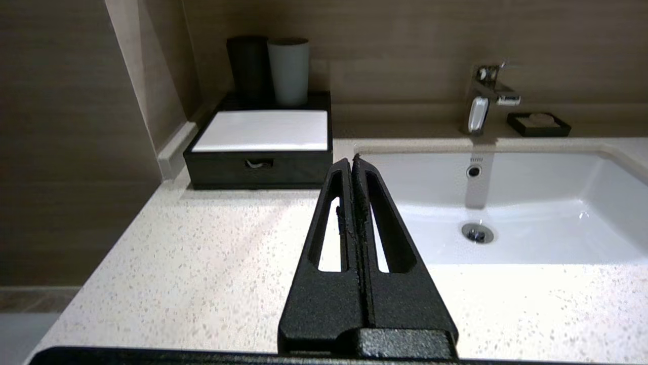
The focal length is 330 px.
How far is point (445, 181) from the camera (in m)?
0.660
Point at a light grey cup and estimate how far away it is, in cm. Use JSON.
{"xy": [286, 48], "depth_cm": 54.5}
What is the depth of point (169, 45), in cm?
54.7
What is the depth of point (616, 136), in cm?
65.3
